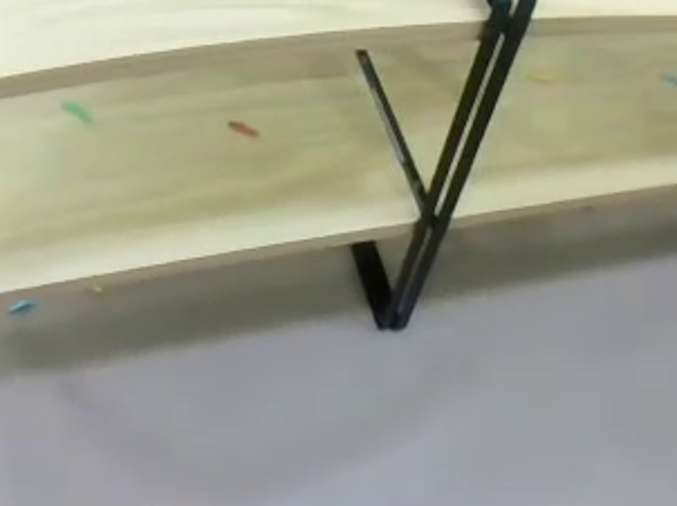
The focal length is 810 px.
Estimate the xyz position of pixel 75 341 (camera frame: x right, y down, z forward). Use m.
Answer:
(-0.217, 0.071, 0.644)

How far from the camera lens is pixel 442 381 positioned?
66.6 cm

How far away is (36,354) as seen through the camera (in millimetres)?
633

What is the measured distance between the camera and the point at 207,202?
540 mm

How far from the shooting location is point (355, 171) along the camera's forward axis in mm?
568

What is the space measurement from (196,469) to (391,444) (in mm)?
155

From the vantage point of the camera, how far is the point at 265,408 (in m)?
0.636

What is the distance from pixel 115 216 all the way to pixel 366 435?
0.264m

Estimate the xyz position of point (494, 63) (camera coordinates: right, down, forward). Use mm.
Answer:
(83, -101, 422)

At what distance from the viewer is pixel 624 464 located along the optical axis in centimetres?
64.8

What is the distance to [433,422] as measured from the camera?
2.122 ft

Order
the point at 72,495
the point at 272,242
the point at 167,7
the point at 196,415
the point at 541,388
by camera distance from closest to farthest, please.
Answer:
1. the point at 167,7
2. the point at 272,242
3. the point at 72,495
4. the point at 196,415
5. the point at 541,388

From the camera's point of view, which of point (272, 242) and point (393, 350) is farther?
point (393, 350)

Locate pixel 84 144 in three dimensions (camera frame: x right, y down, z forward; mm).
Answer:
(-178, -79, 553)

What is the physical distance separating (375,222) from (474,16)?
183 mm

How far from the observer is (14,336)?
2.095 feet

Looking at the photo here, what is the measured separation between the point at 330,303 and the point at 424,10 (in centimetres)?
34.0

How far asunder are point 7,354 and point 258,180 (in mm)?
267

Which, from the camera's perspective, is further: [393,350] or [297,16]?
[393,350]

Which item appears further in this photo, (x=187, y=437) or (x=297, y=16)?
(x=187, y=437)

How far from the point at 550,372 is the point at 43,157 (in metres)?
0.448

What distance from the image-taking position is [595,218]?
0.777m

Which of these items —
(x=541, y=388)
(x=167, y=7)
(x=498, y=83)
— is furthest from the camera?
(x=541, y=388)
